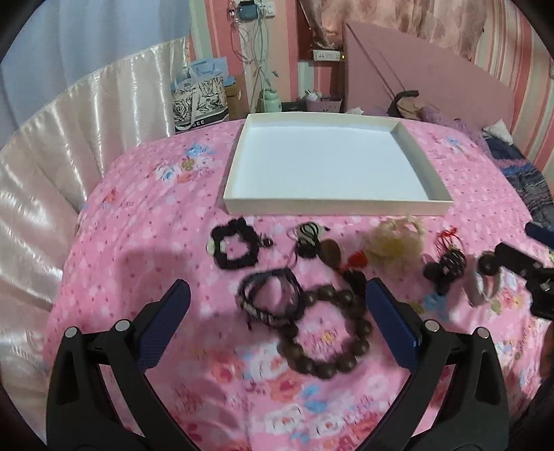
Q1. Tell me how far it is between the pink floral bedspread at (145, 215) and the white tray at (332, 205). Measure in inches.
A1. 10.4 in

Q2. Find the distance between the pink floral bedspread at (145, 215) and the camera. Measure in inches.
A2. 10.9 in

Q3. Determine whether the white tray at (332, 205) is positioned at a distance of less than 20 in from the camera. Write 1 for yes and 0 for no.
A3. 1

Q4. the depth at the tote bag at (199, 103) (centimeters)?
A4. 65.1 cm

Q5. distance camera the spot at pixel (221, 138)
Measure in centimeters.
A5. 39.5 cm

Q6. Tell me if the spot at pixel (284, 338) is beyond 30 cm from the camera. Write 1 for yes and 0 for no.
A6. 0

